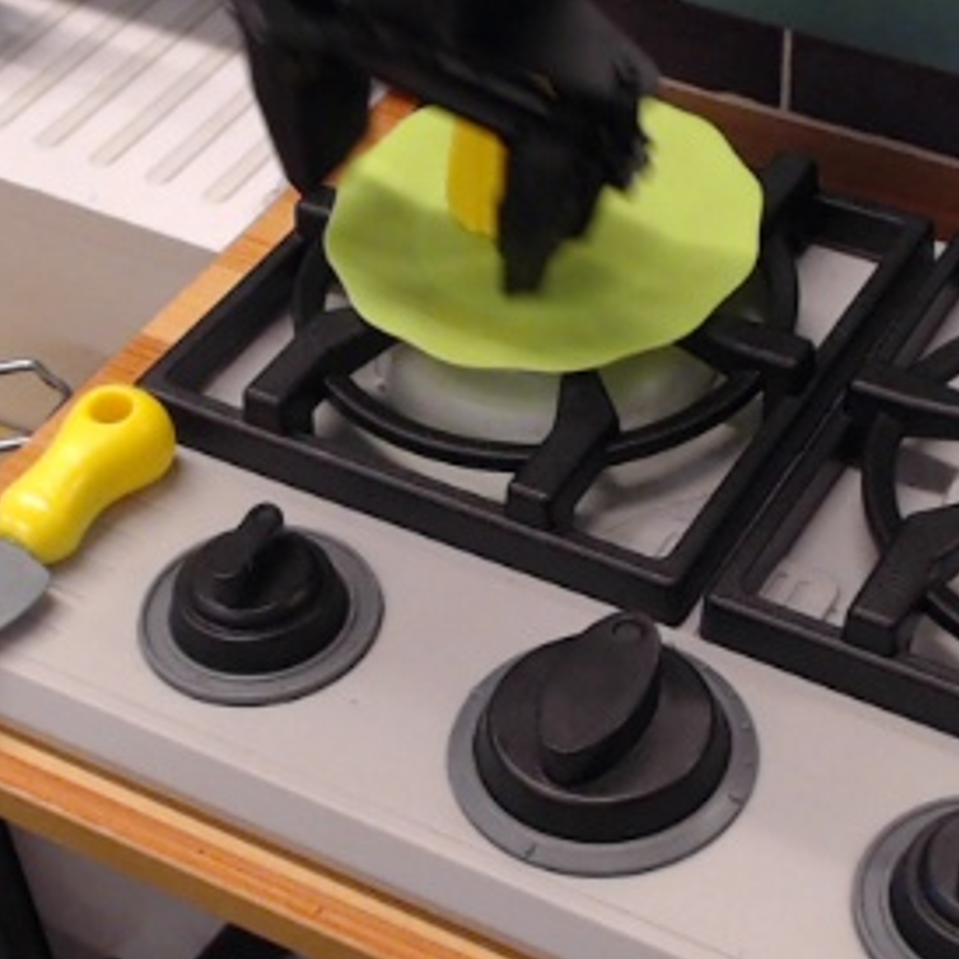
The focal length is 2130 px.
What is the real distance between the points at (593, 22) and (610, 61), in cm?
1.1
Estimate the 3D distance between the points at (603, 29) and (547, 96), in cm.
2.1
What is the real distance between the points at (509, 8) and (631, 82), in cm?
3.1
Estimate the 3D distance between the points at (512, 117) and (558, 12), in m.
0.025
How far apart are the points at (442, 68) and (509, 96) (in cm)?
1.6
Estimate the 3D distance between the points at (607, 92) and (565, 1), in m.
0.025
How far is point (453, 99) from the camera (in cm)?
45.6
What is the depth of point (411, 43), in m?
0.433
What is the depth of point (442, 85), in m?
0.454
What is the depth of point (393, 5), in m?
0.429
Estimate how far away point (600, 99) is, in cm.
43.0
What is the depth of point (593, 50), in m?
0.435
